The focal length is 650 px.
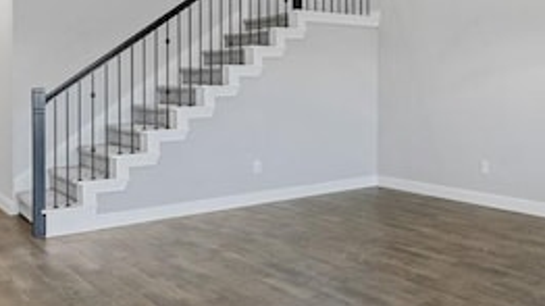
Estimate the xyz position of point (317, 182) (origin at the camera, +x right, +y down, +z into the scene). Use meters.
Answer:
(0.49, 0.29, 6.88)

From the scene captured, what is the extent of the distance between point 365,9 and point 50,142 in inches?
134

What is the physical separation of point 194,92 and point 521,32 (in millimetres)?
3072

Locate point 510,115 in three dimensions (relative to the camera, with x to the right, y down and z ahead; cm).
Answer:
(215, -32, 563)

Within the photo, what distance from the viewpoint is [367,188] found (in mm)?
7122

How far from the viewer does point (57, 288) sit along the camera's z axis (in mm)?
4330

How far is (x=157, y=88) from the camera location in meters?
7.17

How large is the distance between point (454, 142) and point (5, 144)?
4227mm

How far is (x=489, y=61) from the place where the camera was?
5.79 meters

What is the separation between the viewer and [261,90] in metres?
6.45

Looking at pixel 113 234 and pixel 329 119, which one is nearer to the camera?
pixel 113 234

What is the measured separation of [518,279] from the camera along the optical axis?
3.85 metres

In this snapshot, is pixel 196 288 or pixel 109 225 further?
pixel 109 225

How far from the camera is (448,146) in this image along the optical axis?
20.8 ft

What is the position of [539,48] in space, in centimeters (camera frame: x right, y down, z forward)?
(231, -89, 529)

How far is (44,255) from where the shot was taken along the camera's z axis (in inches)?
201

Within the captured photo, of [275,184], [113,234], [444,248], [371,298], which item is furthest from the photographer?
[275,184]

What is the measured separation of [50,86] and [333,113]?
267cm

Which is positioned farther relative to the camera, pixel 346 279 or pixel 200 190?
pixel 200 190

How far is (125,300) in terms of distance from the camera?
401cm

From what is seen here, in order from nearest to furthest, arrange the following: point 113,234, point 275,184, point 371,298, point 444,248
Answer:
point 371,298 → point 444,248 → point 113,234 → point 275,184

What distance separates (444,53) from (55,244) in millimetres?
3709

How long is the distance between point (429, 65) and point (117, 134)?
10.1 ft
